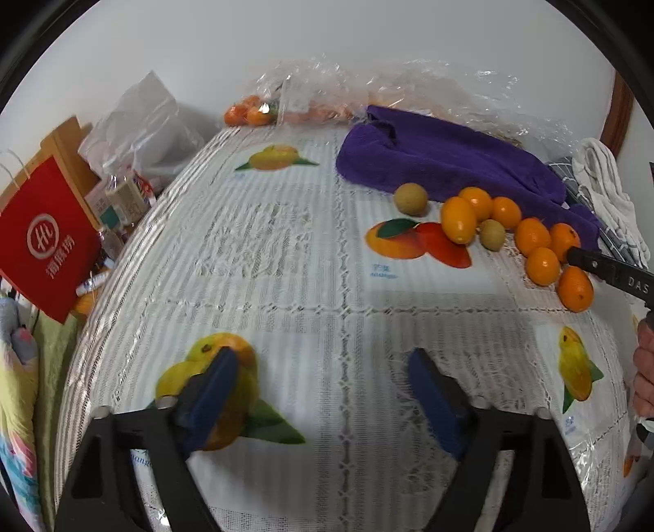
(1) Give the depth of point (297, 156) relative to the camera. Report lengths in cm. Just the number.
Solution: 25.0
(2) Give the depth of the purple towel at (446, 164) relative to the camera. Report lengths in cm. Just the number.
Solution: 18.5
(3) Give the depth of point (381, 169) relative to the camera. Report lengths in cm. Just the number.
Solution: 19.9
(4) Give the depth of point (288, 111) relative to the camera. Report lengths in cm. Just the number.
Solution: 29.9
